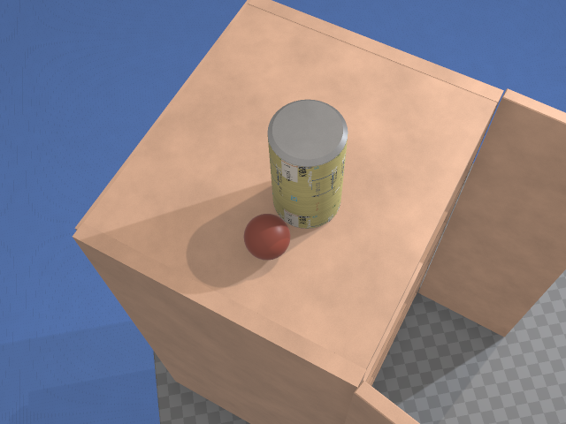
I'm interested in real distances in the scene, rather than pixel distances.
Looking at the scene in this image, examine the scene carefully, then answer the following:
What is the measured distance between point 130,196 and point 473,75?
85.19 inches

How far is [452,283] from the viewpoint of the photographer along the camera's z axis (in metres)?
1.12

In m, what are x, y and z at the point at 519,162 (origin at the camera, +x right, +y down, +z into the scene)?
(0.273, -0.058, 0.779)

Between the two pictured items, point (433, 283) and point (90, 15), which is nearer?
point (433, 283)

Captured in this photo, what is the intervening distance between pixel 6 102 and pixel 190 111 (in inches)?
83.46

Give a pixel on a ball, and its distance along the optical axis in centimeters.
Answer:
(266, 237), 59.6 centimeters

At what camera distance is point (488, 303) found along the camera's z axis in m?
1.11

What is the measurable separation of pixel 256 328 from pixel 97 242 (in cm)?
17.5

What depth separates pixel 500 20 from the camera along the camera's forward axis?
2.70m

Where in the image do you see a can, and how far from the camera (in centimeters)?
[307,162], 53.7 centimeters

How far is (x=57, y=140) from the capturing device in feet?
8.17

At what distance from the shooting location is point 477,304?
1137 millimetres

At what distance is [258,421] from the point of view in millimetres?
1062

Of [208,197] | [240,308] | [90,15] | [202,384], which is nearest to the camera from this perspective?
[240,308]

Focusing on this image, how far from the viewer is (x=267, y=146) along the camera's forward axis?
68.8 centimetres

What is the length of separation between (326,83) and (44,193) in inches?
74.36

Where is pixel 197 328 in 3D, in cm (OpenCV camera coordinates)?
(-8.9, 12.2, 70.5)

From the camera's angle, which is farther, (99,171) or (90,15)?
(90,15)

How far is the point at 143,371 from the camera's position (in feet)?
6.84
